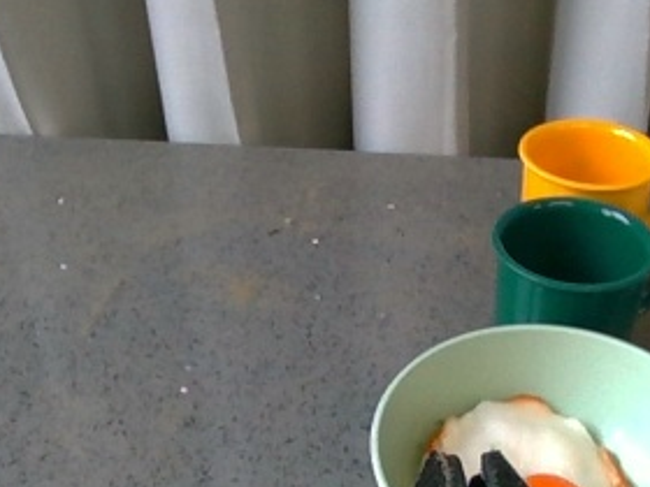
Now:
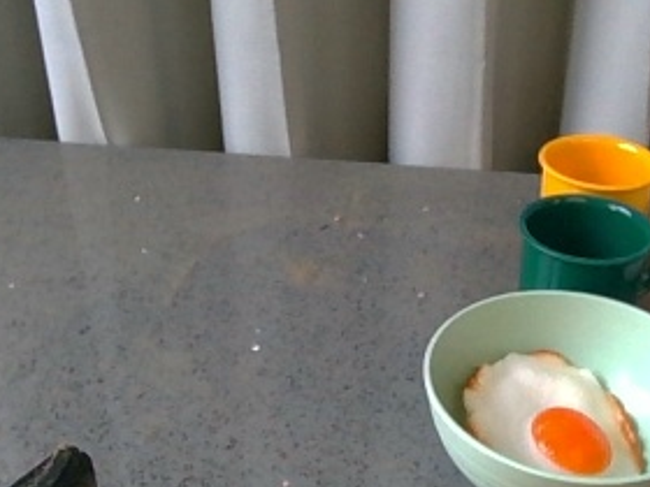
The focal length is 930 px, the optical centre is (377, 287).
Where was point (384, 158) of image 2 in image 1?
[347, 143]
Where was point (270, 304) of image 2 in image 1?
[205, 333]
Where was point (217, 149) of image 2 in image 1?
[157, 136]
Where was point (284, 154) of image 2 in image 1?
[232, 141]
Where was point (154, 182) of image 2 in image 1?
[83, 180]
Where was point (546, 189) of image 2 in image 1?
[528, 190]
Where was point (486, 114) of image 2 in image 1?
[460, 95]
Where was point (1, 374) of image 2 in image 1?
out of view
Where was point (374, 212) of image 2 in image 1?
[333, 212]
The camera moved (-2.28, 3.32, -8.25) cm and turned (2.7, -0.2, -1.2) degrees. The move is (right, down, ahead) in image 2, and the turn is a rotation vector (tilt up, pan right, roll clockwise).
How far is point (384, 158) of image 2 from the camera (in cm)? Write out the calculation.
Match in image 1: (347, 143)
Lens distortion: small
Without the rotation = (347, 143) rotated by (-2.7, 0.2, 1.2) degrees = (353, 187)
Parallax in x = 353 − 384 = -31 px
Pixels from centre = 353 − 377 = -24 px
Depth = (focal length × move right − pixels from centre × move ahead) / parallax = (930 × (-2.28) − (-24) × (-8.25)) / (-31) = (-2120.4 − 198) / (-31) = -2318.4 / (-31) = 74.8 cm
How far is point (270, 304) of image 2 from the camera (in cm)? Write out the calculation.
Match in image 1: (205, 333)
Lens distortion: small
Without the rotation = (205, 333) rotated by (-2.7, 0.2, 1.2) degrees = (206, 373)
Parallax in y = 373 − 304 = 69 px
Pixels from centre = 373 − 287 = 86 px
Depth = (focal length × move down − pixels from centre × move ahead) / parallax = (930 × 3.32 − 86 × (-8.25)) / 69 = (3087.6 − (-709.5)) / 69 = 3797.1 / 69 = 55.0 cm
